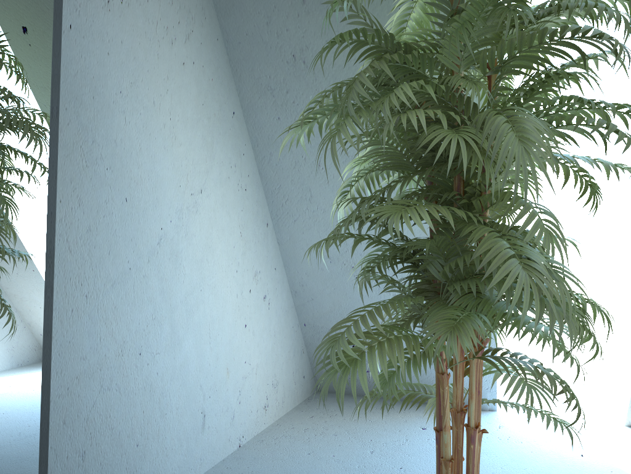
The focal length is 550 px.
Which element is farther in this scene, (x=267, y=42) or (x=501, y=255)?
(x=267, y=42)

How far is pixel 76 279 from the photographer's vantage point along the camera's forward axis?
1.57m

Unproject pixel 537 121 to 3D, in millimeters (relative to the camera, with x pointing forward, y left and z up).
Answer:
(1062, -431, 225)

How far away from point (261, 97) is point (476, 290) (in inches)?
58.7

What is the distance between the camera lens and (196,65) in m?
2.15

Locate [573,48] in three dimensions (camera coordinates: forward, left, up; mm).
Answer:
(1266, -597, 436)

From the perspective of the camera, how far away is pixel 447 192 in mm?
1411

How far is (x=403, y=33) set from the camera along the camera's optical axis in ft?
5.47

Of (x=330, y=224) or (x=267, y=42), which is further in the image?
(x=330, y=224)

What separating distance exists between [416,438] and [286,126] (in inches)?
65.1

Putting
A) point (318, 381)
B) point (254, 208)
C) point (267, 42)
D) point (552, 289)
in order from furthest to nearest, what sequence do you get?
point (254, 208)
point (267, 42)
point (318, 381)
point (552, 289)

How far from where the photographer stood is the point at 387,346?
119 cm

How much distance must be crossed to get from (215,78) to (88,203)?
3.03 ft

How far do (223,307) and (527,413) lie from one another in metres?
1.30

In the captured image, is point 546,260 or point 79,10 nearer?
point 546,260

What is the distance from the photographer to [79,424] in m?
1.59

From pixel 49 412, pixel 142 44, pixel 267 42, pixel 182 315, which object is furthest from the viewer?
pixel 267 42

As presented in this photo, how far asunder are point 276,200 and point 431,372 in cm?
137

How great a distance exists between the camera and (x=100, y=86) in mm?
1646

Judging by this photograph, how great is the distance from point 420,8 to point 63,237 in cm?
134

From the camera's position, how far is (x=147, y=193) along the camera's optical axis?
1.87 metres

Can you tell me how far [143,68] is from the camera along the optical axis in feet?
6.04

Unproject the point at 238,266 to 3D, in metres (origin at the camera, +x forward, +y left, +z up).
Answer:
(2.51, 0.35, -0.14)
